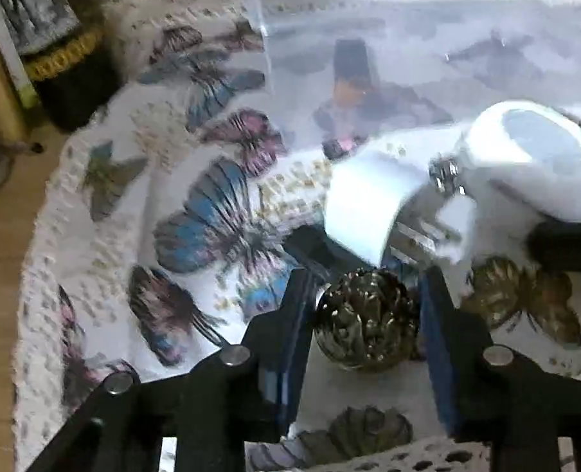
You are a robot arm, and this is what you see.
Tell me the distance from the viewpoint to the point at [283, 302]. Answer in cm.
Maybe 10.6 cm.
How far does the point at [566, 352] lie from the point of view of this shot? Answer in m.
About 0.115 m.
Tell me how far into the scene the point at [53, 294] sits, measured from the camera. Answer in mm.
About 161 mm from the camera.
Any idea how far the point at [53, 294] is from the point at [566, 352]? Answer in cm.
approx 21.6 cm
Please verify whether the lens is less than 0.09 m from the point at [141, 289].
no
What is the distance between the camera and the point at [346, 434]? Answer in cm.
Maybe 11.4 cm.
